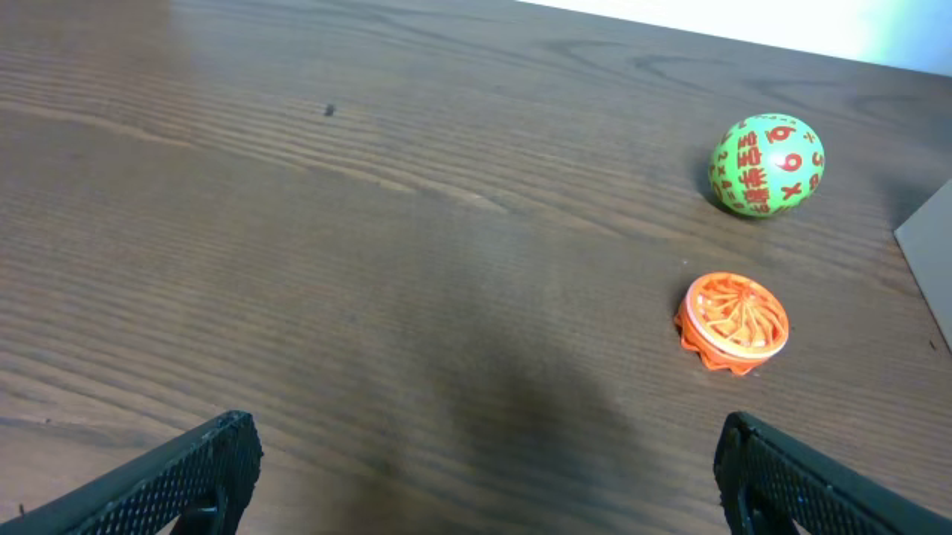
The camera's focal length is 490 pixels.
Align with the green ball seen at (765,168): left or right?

Right!

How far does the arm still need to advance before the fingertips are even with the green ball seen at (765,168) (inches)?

Estimated 8.5 inches.

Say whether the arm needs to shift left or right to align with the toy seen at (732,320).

From what I can see, right.

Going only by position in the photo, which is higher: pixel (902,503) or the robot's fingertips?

In the photo, the robot's fingertips appear higher than pixel (902,503).

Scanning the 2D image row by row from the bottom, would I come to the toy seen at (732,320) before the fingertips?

No.

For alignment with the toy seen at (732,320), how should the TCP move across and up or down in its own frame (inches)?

You'd move 5.0 inches right and 2.3 inches down.

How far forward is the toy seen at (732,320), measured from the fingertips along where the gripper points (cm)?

Around 13.6 centimeters to go.

